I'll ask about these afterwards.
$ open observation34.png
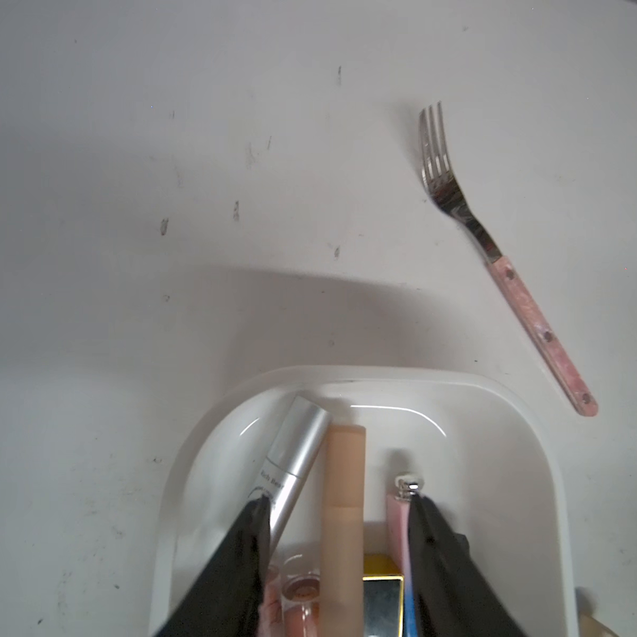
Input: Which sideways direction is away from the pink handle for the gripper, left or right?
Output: Left
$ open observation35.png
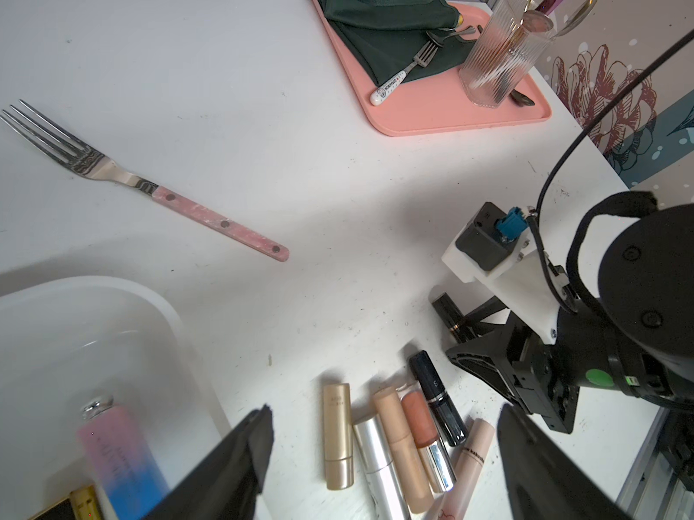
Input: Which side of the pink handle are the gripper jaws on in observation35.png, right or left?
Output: Right
